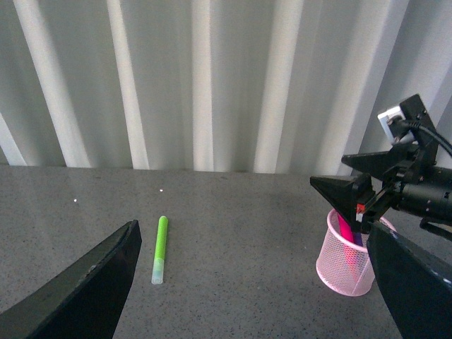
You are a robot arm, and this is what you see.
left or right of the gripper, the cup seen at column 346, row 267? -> Right
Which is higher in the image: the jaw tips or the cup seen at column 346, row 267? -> The jaw tips
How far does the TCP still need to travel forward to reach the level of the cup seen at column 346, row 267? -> 18.2 cm
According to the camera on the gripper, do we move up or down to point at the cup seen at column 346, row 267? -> Down
